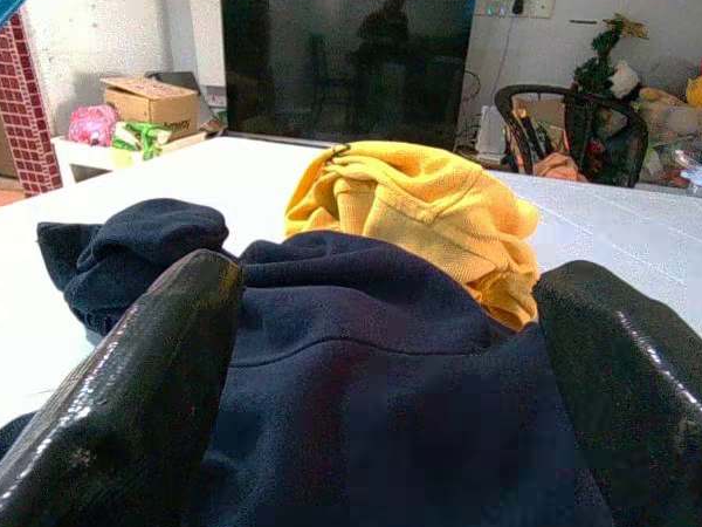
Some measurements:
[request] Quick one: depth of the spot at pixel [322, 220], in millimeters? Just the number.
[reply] 313
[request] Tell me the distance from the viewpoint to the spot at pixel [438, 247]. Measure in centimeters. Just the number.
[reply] 24.2
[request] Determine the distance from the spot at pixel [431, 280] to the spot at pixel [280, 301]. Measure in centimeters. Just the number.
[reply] 6.1
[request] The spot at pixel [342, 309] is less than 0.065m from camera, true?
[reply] No
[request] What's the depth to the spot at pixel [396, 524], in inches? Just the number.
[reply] 4.3
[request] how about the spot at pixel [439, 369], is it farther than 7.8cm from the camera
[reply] Yes
